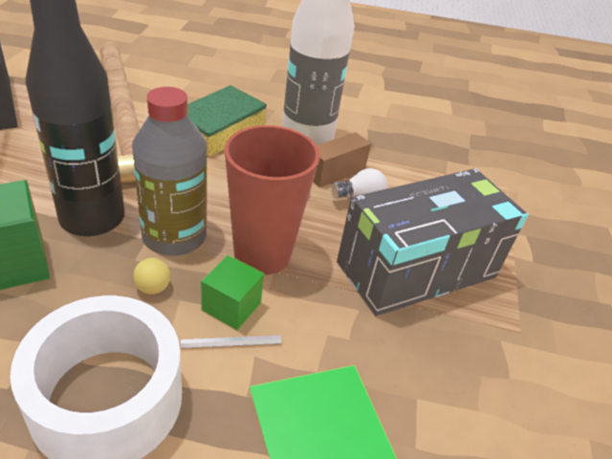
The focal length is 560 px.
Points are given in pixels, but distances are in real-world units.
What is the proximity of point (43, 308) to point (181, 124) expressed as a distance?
0.586 ft

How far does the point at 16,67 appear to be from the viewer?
2.267 ft

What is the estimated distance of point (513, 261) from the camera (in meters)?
0.528

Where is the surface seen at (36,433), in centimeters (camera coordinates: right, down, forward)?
(-15.9, 12.1, 32.1)

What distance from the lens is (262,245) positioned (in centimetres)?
44.8

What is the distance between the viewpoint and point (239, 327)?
0.432 m

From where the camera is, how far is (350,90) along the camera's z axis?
29.20 inches

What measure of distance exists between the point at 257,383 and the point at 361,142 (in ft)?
0.950

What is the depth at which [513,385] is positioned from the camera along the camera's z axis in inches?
16.78

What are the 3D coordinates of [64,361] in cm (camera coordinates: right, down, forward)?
(-16.8, 9.2, 37.8)

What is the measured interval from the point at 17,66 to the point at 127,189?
30.1 cm

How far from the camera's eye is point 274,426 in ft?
1.226

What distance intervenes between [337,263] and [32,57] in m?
0.292

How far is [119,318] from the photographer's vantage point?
37.6cm

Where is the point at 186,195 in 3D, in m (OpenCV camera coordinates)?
(-0.095, -0.027, 0.442)

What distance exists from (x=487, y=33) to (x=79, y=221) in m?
0.745

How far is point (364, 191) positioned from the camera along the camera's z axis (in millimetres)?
544
